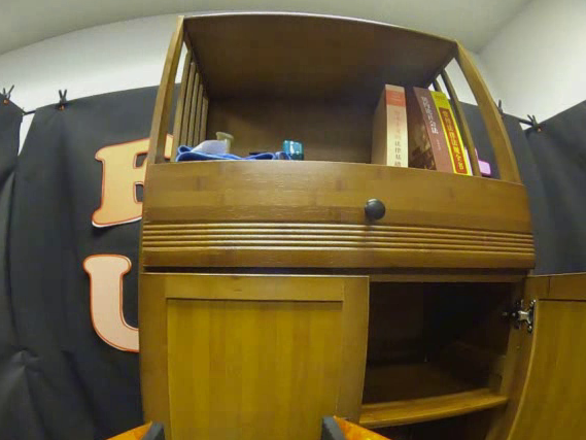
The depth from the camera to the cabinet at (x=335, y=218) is 0.38 m.
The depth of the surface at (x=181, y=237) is 0.36 m.
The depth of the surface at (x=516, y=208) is 0.43 m.
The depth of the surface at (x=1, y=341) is 0.61 m.
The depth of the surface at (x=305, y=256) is 0.37 m.
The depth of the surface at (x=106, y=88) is 1.13 m.
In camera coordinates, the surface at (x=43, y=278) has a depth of 0.80 m.
